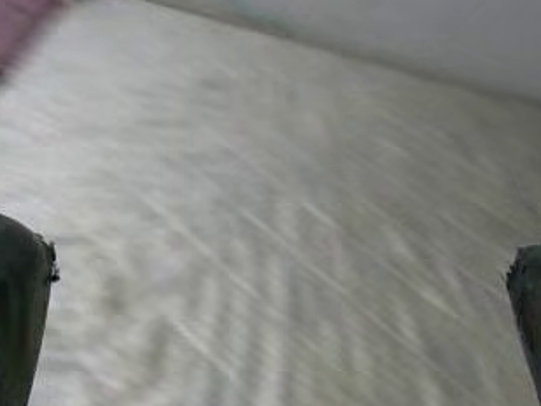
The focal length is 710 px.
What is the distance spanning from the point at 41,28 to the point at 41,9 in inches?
1.78

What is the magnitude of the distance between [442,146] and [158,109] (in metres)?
0.456

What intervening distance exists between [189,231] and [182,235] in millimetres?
12

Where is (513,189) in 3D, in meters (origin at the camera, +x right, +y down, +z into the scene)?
(0.355, -0.018, 1.074)

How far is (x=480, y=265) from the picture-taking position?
0.865 metres

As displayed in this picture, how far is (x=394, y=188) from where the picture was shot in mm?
970

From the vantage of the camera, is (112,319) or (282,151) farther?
(282,151)

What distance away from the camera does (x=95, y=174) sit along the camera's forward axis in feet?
2.601

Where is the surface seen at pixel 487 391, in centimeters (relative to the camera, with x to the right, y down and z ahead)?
(20.1, 17.6, 67.3)

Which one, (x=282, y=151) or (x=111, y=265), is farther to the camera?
(x=282, y=151)

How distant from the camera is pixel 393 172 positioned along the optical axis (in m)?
1.011

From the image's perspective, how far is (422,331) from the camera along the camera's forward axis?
2.363 ft

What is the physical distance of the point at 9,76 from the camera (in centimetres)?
93.4

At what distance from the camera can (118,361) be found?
1.874 ft

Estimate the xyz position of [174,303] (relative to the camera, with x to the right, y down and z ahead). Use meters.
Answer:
(-0.088, 0.093, 0.648)

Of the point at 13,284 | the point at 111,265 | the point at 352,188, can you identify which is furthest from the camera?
the point at 352,188

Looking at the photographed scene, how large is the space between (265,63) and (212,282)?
2.062ft

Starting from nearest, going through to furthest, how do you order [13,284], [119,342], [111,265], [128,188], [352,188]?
[13,284] → [119,342] → [111,265] → [128,188] → [352,188]

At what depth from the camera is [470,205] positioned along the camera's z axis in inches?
39.10

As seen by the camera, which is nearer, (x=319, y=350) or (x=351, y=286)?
(x=319, y=350)

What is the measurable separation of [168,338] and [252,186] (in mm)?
299

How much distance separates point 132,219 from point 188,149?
182mm

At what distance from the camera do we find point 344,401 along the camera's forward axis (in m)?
0.606
